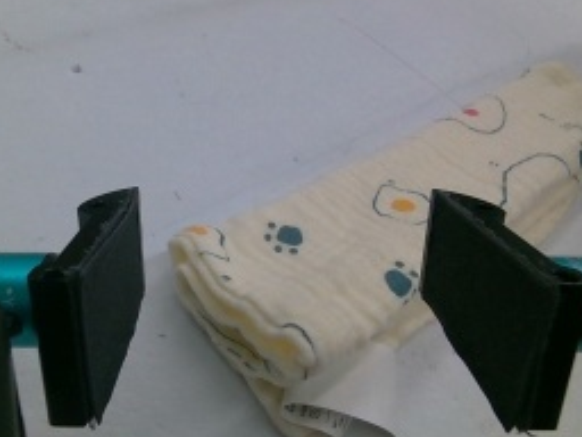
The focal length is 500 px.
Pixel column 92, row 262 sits 7.2cm from the camera.
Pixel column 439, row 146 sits 25.2cm from the camera.
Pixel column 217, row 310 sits 16.3cm from the camera.
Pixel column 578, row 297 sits 7.5cm from the camera.
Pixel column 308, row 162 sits 25.1cm from the camera.
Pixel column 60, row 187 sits 20.4cm from the camera.
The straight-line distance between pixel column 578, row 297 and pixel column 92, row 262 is 7.1cm.
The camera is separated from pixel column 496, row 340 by 8.6cm.
